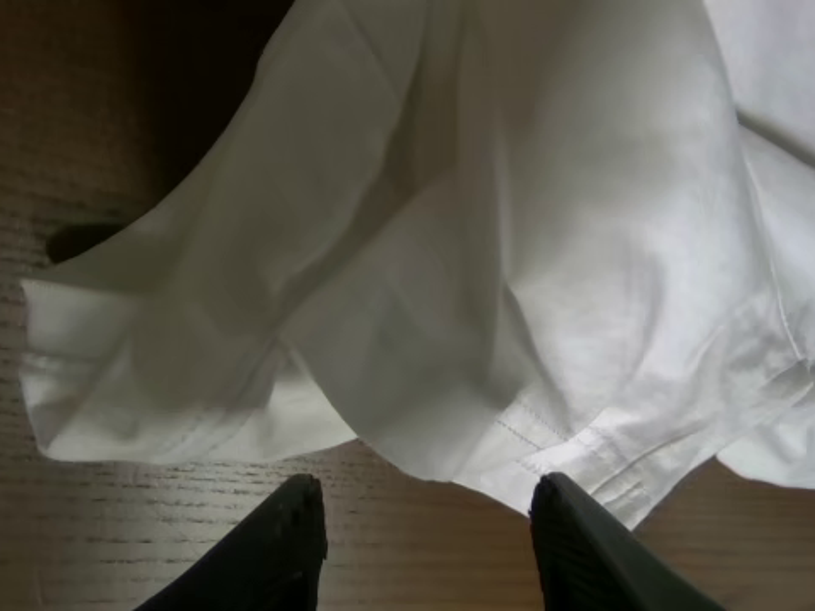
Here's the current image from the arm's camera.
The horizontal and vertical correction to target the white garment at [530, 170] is 2.5 cm right and 4.3 cm up.
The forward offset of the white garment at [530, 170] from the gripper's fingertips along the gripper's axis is 6.3 cm.
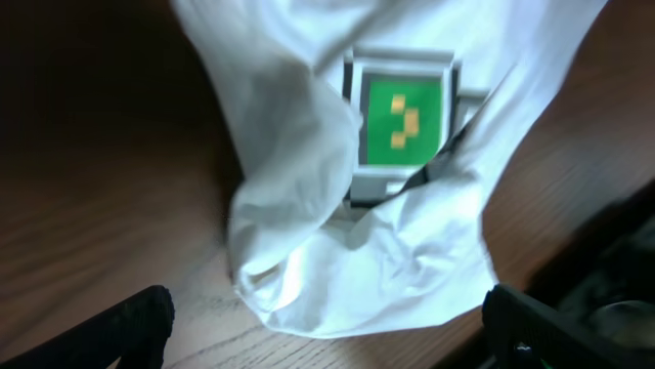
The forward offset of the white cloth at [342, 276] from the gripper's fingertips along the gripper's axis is 10.4 cm.
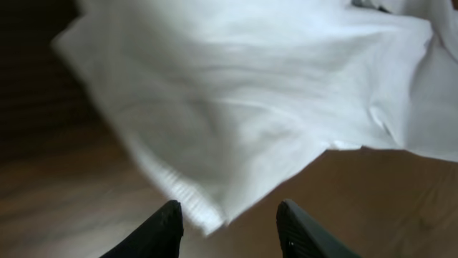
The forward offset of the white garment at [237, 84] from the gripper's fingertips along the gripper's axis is 8.4 cm.
